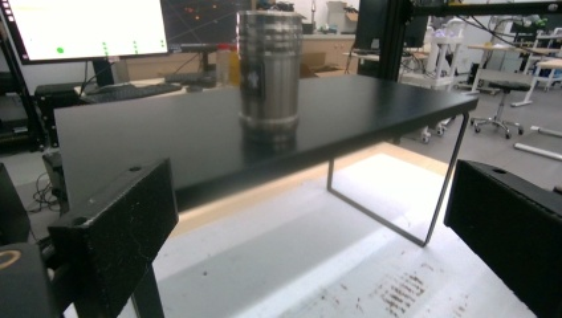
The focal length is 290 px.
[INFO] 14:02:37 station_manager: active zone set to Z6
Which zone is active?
The active zone is Z6.
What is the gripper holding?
The gripper isn't holding anything.
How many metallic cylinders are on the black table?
Just one.
please estimate depth for the cylinder at x=268, y=73
about 0.18m
For this image, determine the depth of the surface at x=314, y=32.
about 3.19m
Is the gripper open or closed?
The gripper is open.
